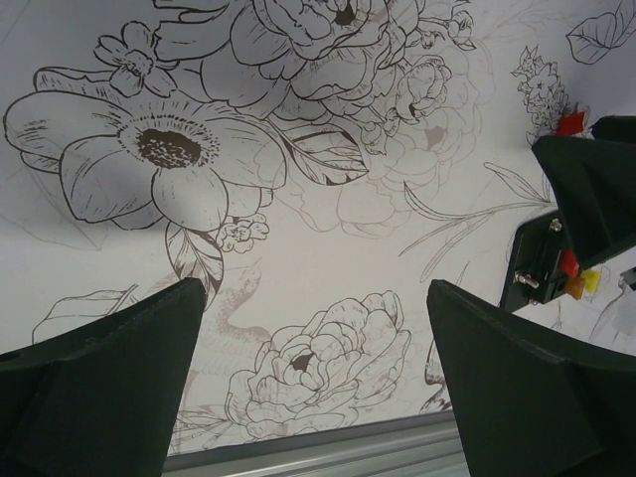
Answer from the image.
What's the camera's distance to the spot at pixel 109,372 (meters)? ~0.083 m.
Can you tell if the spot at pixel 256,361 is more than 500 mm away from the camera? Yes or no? No.
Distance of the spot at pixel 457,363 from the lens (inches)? ~4.7 in.
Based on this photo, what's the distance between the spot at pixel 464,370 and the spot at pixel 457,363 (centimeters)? ~0.5 cm.
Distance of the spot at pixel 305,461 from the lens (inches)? ~12.0 in.
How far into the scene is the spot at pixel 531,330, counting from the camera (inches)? ~3.6 in.
